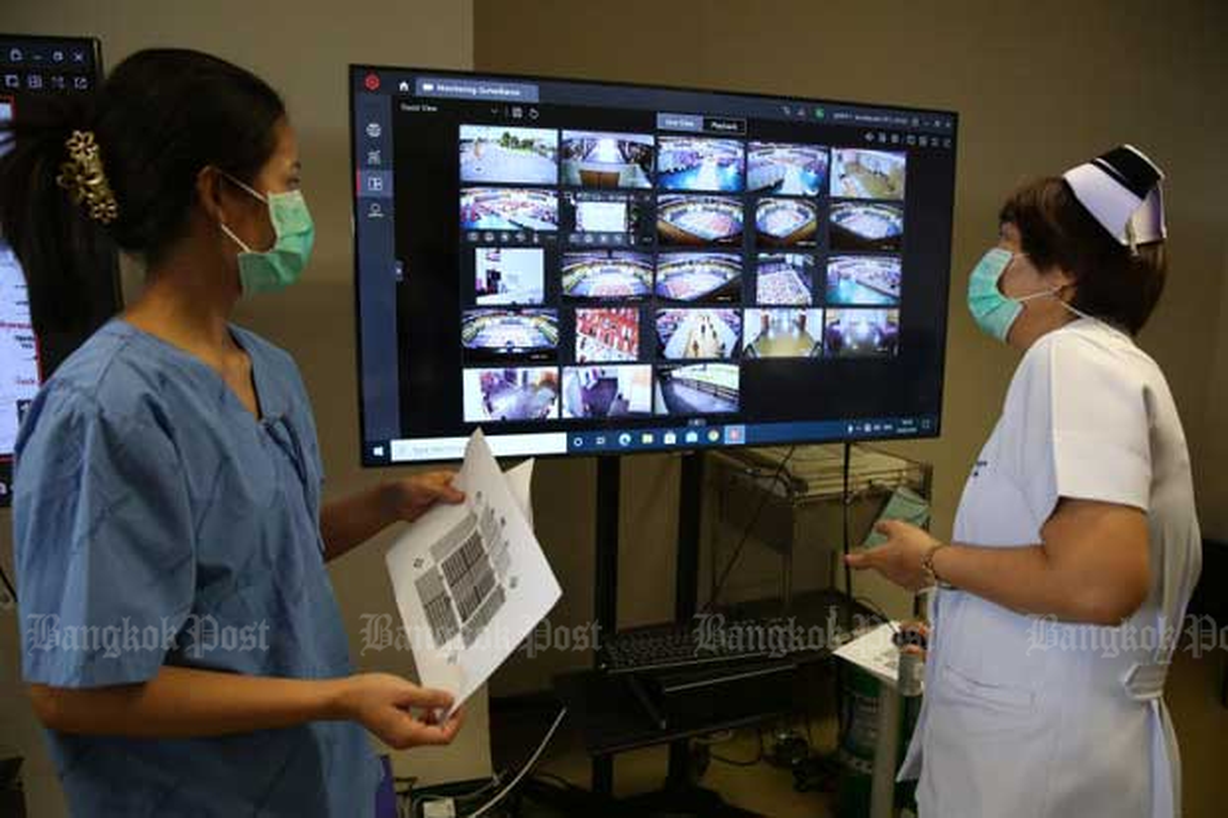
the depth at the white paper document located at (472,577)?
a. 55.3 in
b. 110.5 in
a. 55.3 in
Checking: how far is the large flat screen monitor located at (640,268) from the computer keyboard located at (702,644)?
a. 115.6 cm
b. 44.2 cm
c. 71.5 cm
c. 71.5 cm
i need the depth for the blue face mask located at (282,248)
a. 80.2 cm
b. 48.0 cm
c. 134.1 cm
c. 134.1 cm
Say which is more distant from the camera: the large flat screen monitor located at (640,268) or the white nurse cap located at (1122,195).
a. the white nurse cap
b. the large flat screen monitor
b. the large flat screen monitor
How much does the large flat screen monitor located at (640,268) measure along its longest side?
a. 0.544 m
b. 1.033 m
b. 1.033 m
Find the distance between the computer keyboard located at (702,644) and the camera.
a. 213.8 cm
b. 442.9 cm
a. 213.8 cm
